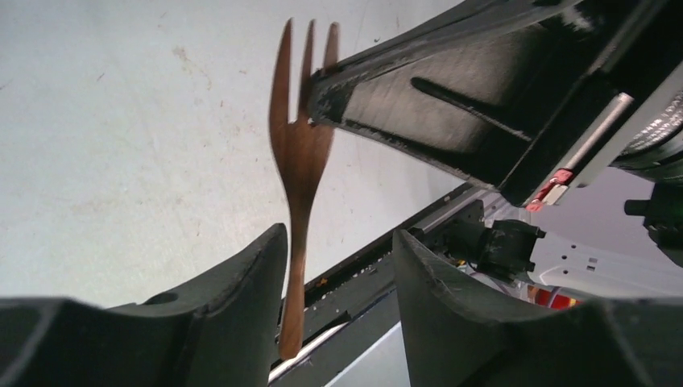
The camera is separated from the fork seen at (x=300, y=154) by 125 millimetres.
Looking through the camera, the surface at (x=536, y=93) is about 123 millimetres away.
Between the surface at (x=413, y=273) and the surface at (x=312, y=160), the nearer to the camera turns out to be the surface at (x=413, y=273).
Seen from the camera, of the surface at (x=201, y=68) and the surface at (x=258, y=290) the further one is the surface at (x=201, y=68).
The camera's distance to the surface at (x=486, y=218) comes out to 657 millimetres.
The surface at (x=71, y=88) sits 249 millimetres from the camera.
